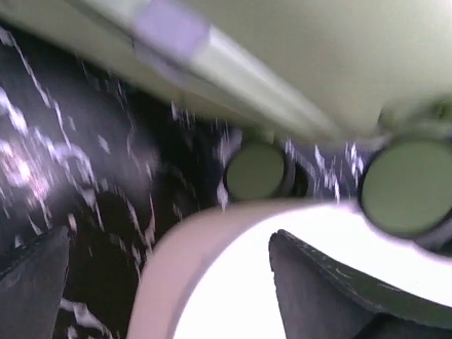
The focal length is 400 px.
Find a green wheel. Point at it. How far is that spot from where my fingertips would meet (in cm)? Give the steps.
Where the fingertips would meet: at (167, 238), depth ≈ 14.9 cm
Green wheel: at (421, 192), depth ≈ 20.0 cm
Forward = object depth − fingertip depth = 20.0 − 14.9 = 5.1 cm
Right of the fingertips ≈ 12.7 cm
Down from the fingertips ≈ -1.6 cm
Distance = √(forward² + right² + down²) = √(5.1² + 12.7² + (-1.6)²) = 13.8 cm
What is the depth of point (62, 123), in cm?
27.0
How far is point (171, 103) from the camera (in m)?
0.317
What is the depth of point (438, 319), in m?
0.066
